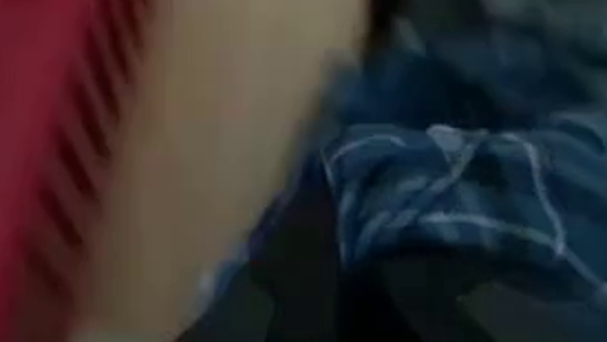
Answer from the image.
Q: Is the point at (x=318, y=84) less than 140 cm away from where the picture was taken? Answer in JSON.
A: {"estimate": true}
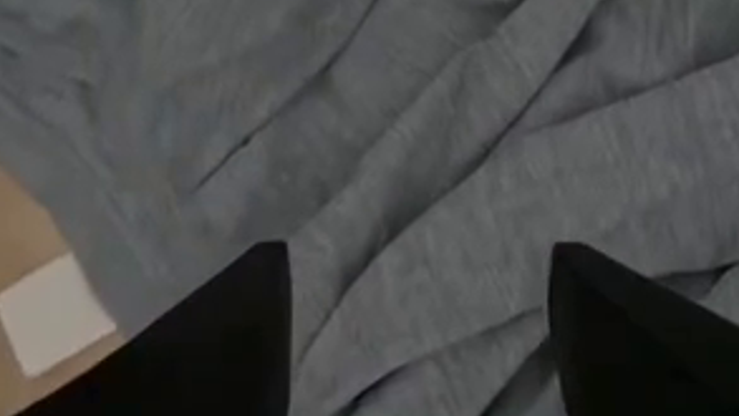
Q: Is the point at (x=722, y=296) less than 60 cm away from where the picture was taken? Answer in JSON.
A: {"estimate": true}
